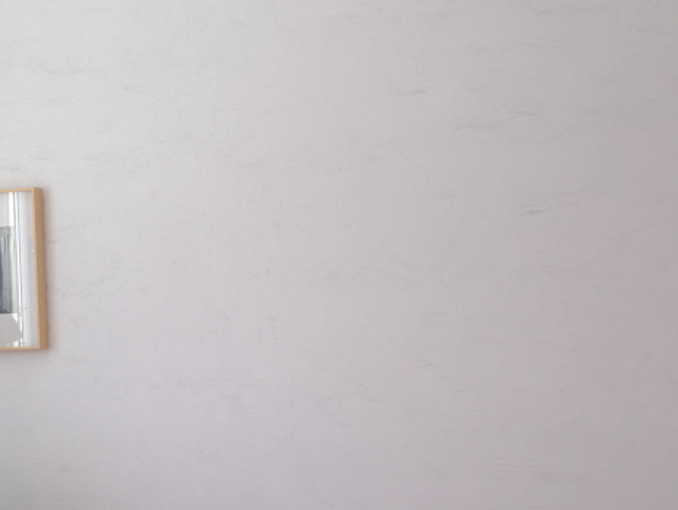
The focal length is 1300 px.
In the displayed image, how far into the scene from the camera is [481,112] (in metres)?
3.73

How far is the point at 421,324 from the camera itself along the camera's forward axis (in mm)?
3770

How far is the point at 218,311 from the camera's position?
158 inches

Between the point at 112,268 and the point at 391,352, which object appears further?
the point at 112,268

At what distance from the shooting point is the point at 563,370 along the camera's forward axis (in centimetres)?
361

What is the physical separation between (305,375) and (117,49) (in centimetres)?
121

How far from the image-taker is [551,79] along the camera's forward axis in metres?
3.66

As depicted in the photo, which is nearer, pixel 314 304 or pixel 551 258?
pixel 551 258

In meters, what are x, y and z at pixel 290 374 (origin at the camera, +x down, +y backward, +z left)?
(0.36, -3.91, 0.15)

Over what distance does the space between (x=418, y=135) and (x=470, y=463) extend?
96 centimetres

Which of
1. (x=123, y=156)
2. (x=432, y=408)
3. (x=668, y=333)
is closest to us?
(x=668, y=333)

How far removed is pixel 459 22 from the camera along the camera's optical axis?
377 centimetres

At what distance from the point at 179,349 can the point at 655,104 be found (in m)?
1.60

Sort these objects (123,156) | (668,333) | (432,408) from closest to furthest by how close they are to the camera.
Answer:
(668,333)
(432,408)
(123,156)

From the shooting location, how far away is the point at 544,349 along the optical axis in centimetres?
364

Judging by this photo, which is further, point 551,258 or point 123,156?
point 123,156

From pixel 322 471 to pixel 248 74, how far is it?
1.22 meters

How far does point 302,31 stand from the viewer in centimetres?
394

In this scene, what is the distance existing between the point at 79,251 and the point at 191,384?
585 millimetres

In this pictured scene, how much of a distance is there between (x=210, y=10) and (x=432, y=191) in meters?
0.92

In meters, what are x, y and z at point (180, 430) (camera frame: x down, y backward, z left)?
(0.55, -4.04, 0.50)

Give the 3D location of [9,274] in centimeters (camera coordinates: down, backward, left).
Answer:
(7, -425, 108)

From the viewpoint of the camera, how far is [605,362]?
3.57 metres
